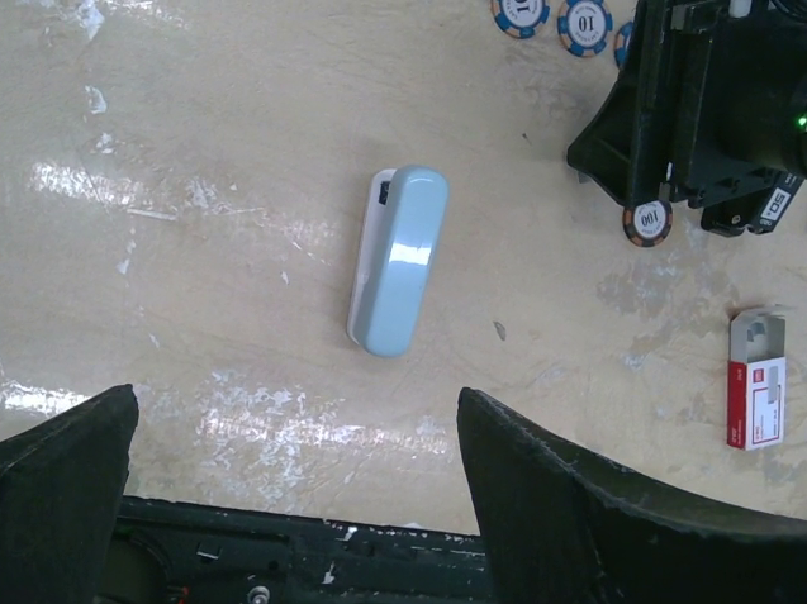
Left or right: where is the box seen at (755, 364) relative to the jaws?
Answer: right
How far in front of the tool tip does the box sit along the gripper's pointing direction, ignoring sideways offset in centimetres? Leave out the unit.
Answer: 15.2
